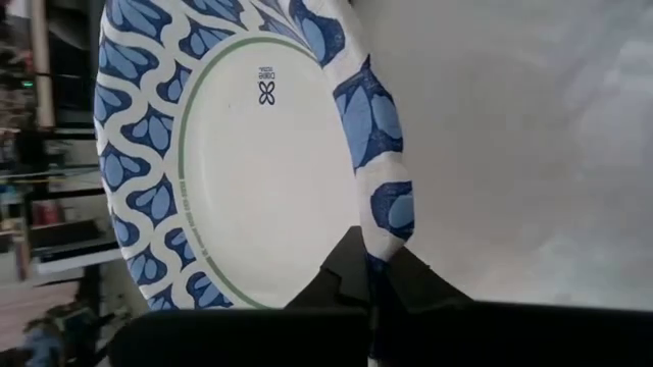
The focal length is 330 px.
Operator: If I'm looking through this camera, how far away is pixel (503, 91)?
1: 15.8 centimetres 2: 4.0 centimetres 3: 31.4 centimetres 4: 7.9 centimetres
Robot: 1: 15.8 centimetres
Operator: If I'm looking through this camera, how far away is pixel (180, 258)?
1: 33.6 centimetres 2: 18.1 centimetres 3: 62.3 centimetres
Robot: 2: 18.1 centimetres
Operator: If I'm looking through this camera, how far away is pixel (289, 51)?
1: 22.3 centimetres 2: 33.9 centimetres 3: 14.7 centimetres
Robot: 3: 14.7 centimetres
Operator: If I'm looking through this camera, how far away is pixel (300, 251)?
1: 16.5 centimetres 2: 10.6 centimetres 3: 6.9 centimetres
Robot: 1: 16.5 centimetres
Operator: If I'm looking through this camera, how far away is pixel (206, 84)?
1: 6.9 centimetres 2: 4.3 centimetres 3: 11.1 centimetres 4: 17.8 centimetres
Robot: 4: 17.8 centimetres
